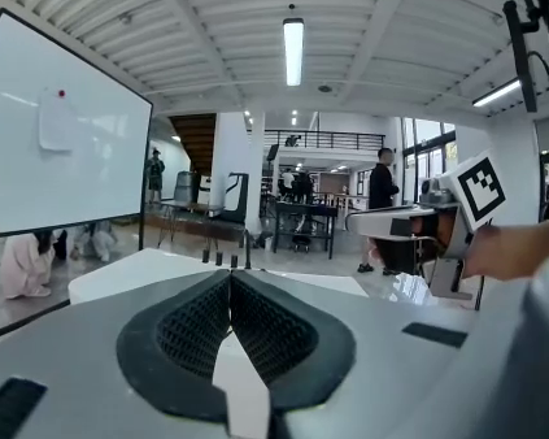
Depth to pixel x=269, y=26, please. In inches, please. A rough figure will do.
61 in
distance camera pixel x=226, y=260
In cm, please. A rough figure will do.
292 cm
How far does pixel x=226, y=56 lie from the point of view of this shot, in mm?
2073 mm
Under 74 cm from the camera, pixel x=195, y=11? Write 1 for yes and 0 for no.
0
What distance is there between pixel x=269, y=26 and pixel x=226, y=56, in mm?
843 mm
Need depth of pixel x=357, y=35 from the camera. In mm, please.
1647 mm
